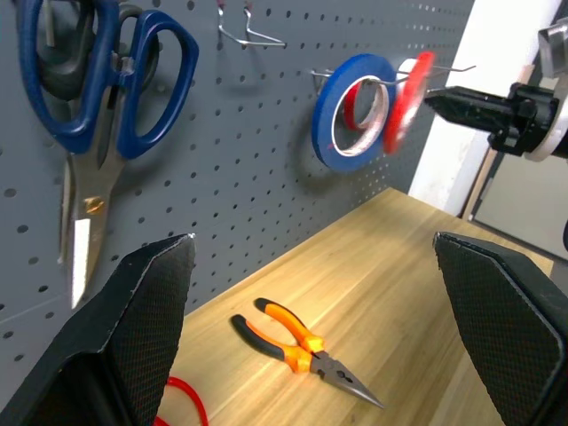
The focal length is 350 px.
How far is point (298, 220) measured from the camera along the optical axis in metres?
0.45

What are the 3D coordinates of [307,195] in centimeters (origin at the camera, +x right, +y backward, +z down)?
(3.4, -44.0, -2.4)

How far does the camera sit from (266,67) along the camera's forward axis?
288mm

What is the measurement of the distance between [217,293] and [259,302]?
48 mm

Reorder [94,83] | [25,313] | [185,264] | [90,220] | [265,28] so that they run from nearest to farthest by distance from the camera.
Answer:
[185,264] < [94,83] < [90,220] < [25,313] < [265,28]

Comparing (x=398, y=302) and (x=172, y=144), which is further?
(x=398, y=302)

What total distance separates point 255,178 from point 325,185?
0.472 feet

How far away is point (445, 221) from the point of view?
61.1 centimetres

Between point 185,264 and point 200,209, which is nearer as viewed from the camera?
point 185,264

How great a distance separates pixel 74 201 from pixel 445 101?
0.33 metres

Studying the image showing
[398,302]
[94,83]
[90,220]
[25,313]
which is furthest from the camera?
[398,302]

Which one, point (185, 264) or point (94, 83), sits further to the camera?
point (94, 83)

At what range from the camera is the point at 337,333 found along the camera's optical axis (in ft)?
1.25

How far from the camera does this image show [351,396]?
0.32 metres

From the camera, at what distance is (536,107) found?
300 mm

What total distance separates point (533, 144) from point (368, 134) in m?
0.17

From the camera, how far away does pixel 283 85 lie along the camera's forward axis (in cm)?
31.5

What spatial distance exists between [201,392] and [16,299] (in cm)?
16.3

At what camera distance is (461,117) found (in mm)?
337

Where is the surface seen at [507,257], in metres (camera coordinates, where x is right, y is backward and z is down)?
(0.050, -0.076, 0.009)

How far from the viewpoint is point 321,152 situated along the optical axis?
0.37m

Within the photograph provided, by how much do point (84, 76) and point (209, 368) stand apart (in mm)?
263

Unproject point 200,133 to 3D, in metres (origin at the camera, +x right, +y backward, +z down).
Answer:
(-0.061, -0.268, -0.063)
